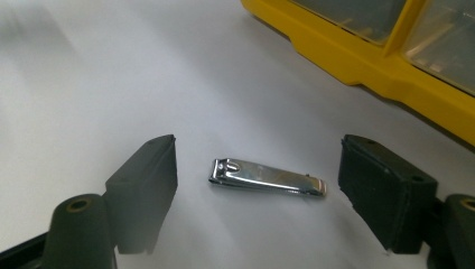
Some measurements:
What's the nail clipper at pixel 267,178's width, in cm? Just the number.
1.0
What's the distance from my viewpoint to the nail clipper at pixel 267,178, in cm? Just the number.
11.9
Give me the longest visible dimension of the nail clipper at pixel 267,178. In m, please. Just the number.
0.056
